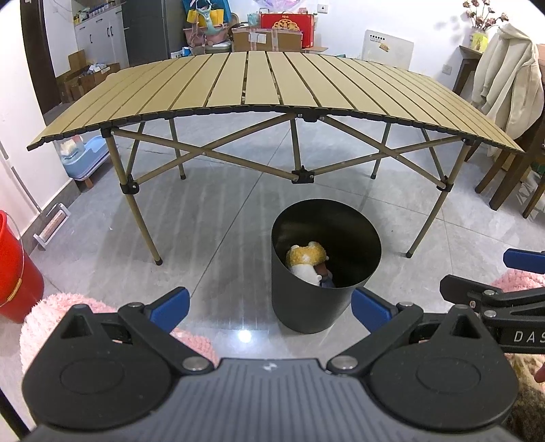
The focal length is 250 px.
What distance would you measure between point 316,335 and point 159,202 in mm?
738

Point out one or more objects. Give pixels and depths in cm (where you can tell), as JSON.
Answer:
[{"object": "red bucket", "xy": [16, 268]}, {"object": "black round bin", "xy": [308, 306], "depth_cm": 47.7}, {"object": "slatted tan folding table", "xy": [259, 82], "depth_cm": 44.0}]

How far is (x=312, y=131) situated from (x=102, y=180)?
3.698 ft

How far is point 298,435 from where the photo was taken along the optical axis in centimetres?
3.6

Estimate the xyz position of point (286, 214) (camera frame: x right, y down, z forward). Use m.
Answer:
(0.032, -0.028, 0.528)

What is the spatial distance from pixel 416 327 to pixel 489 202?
1474 millimetres

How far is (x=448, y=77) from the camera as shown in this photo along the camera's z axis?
1.56m

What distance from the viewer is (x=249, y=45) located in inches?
58.10

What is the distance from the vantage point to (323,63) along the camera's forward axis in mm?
609

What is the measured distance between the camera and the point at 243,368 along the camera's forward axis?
0.189 feet

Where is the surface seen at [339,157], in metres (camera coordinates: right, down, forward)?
(0.323, -0.332, 1.151)

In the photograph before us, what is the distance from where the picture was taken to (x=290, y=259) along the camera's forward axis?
23.69 inches

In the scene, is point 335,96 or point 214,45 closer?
point 335,96

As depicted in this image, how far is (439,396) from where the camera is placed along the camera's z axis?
0.127 feet

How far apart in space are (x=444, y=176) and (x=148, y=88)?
0.76m

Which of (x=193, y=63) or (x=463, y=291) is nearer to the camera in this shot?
(x=463, y=291)

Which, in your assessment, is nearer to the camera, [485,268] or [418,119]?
[418,119]

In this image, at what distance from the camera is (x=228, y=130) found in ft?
4.30
